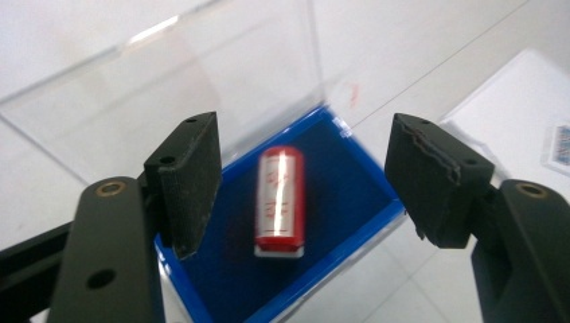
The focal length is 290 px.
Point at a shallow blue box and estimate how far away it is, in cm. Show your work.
Location: (235, 287)
Edge pixels: (182, 298), (364, 151)
Span in pixels = sqrt((364 - 182)**2 + (298 - 151)**2) = 234 px
Actual span ~ 12.9 cm
Distance from the camera = focal length * actual span / span in pixels = 290 * 12.9 / 234 = 16.0 cm
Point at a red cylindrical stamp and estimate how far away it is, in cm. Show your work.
Location: (280, 207)
Edge pixels: (280, 147), (280, 256)
Span in pixels = 256 - 147 = 109 px
Actual span ~ 5.4 cm
Distance from the camera = focal length * actual span / span in pixels = 290 * 5.4 / 109 = 14.4 cm
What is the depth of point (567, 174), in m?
0.188
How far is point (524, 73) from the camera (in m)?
0.219
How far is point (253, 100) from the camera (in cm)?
20.8
